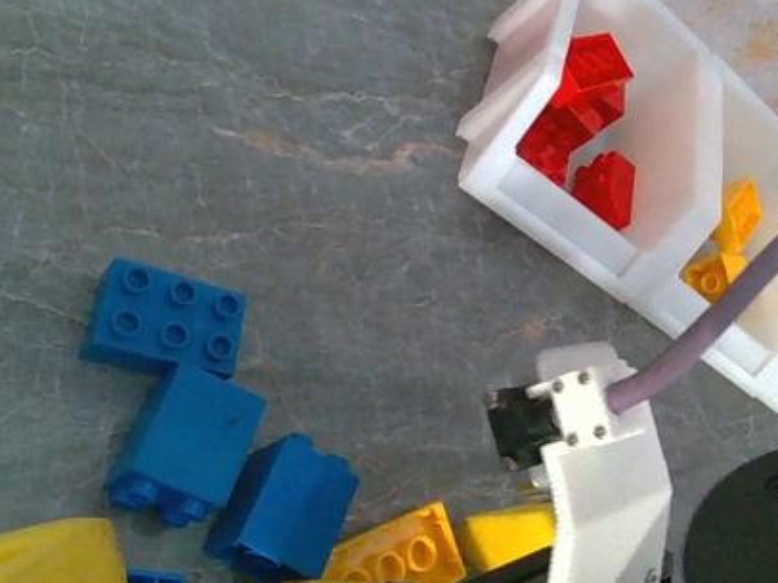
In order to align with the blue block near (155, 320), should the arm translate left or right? left
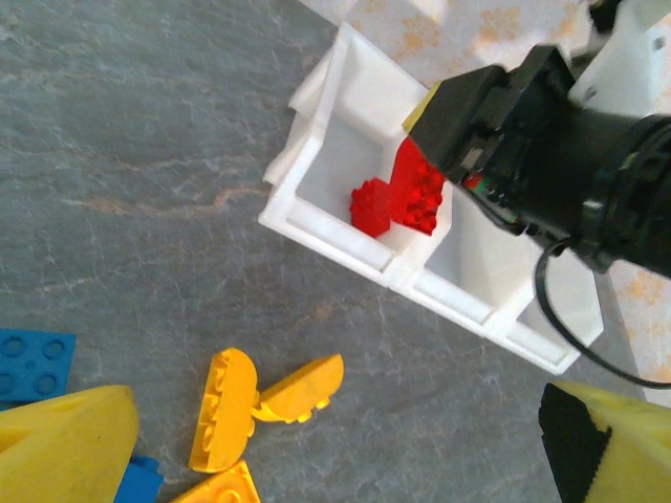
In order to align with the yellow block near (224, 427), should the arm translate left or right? left
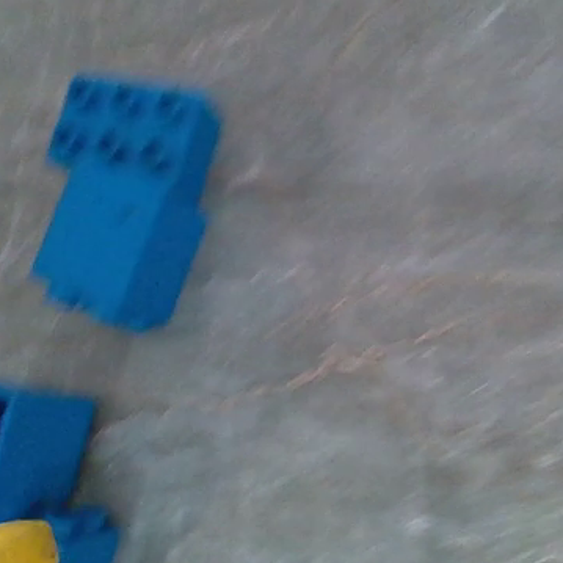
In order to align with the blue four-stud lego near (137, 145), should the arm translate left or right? left
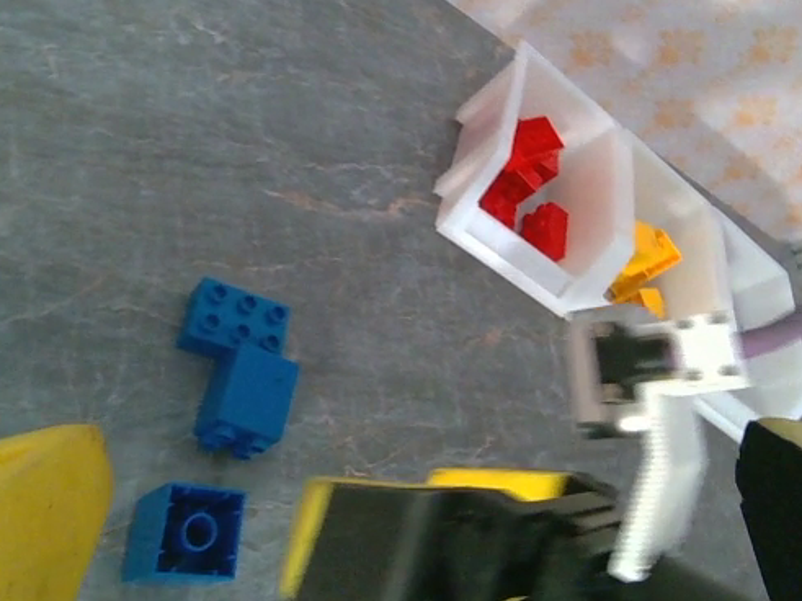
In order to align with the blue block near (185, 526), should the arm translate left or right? left
